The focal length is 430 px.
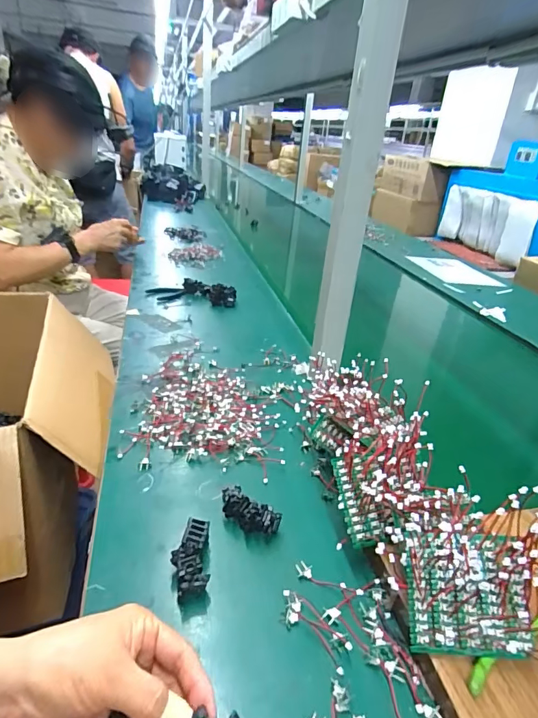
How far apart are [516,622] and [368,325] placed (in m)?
0.99

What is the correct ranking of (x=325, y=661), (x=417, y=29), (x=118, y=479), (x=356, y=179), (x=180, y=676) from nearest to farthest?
(x=180, y=676), (x=325, y=661), (x=118, y=479), (x=356, y=179), (x=417, y=29)

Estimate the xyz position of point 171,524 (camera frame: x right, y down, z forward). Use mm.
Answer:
(-100, 168, 439)

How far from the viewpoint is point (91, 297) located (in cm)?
132.6

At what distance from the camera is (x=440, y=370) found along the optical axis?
987 mm

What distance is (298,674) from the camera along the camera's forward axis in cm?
32.4

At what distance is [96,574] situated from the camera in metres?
0.38

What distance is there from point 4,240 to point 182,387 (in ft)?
2.14

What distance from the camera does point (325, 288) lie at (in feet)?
2.30

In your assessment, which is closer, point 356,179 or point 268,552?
point 268,552

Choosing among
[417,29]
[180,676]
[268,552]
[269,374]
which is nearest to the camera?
[180,676]

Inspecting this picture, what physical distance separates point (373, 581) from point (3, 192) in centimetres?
106.9

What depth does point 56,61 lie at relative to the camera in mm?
988

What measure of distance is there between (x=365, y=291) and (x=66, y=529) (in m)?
0.99

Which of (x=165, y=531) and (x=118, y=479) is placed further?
(x=118, y=479)

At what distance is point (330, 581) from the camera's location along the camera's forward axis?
389 millimetres

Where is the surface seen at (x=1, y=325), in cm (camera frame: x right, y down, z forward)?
(-57.4, -7.1, 92.4)

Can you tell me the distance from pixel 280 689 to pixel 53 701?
15.9cm

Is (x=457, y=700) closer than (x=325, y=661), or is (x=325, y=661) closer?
(x=457, y=700)

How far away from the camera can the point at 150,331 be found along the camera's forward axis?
2.713 ft

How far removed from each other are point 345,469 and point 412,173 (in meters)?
2.41

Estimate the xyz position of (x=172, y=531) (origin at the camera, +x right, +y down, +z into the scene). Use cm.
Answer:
(-9.6, 17.2, 42.8)

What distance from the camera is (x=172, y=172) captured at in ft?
8.18
